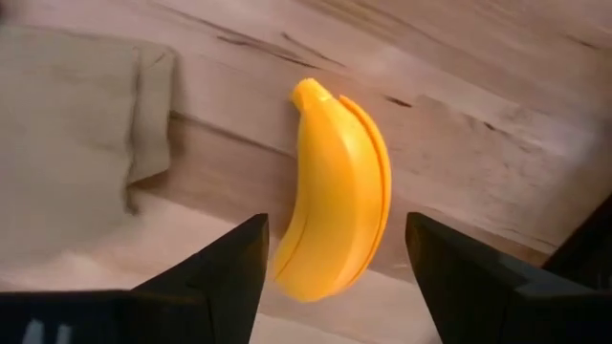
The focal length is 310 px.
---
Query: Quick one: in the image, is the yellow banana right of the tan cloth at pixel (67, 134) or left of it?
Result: Right
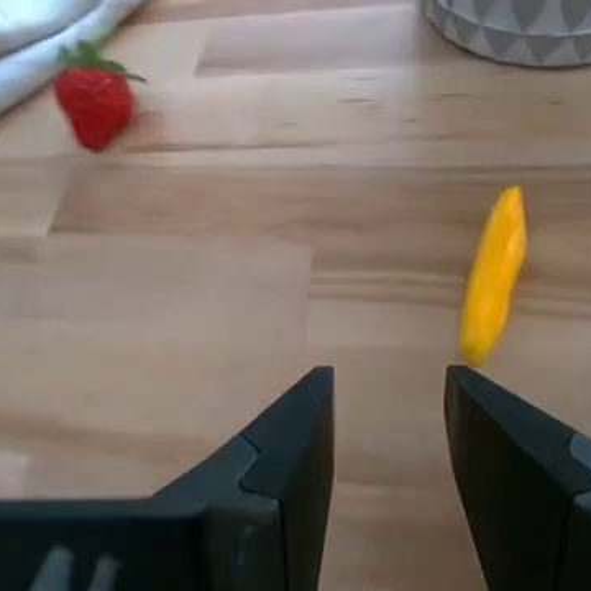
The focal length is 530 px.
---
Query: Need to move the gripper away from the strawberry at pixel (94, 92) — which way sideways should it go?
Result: Right
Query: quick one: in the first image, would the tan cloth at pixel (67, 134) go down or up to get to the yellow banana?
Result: Down
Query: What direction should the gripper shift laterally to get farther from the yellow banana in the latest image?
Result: Left
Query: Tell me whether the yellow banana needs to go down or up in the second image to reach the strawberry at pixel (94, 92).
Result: Up
